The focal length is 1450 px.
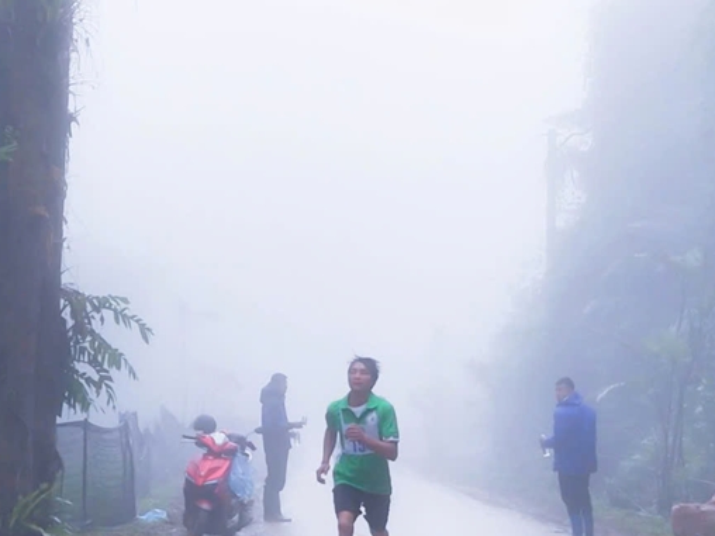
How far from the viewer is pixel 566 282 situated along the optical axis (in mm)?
40931

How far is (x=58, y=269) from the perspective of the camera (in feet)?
39.6

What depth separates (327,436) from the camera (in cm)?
1021

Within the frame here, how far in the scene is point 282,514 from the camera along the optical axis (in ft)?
63.3

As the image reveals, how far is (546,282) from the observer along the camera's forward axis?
43.1 metres

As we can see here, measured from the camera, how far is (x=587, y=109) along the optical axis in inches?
1602

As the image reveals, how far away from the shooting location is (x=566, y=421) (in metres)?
15.2

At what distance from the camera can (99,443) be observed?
17721 mm
